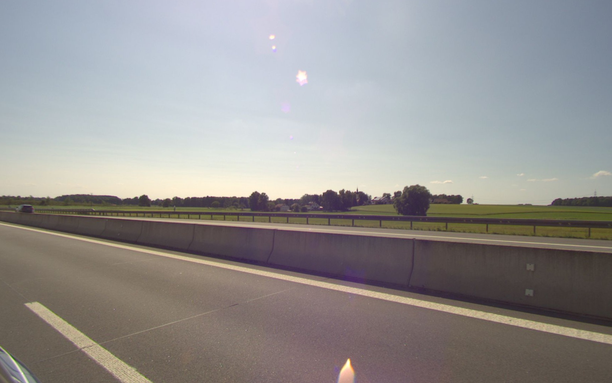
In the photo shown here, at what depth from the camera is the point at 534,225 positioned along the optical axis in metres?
16.3

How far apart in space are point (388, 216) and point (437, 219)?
288cm

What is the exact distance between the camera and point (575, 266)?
469 centimetres

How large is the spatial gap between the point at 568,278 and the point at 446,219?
1463 cm

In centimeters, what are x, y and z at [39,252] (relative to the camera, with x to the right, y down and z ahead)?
(-834, 184, 1087)

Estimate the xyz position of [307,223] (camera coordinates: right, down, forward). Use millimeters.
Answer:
(116, 2268, 25576)

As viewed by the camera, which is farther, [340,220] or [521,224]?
[340,220]

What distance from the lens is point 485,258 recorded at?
538 centimetres

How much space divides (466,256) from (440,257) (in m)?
0.40

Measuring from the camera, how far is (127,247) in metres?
11.9

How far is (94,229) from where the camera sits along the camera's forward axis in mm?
15878

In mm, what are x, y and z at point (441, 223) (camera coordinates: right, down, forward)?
(7200, 1657, 18875)

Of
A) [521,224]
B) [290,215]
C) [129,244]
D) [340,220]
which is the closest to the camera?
[129,244]

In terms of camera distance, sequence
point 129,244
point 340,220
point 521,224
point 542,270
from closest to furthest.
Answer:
point 542,270, point 129,244, point 521,224, point 340,220

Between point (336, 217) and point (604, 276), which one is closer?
point (604, 276)

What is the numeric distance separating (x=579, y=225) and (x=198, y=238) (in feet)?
51.3

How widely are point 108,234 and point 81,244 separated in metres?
1.93

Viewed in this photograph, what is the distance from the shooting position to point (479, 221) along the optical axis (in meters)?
17.8

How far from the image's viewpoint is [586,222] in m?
15.1

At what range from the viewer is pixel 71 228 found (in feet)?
58.7

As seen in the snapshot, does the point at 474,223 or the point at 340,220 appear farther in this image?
the point at 340,220

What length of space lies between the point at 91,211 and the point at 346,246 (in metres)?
57.2

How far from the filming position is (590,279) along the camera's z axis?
454cm
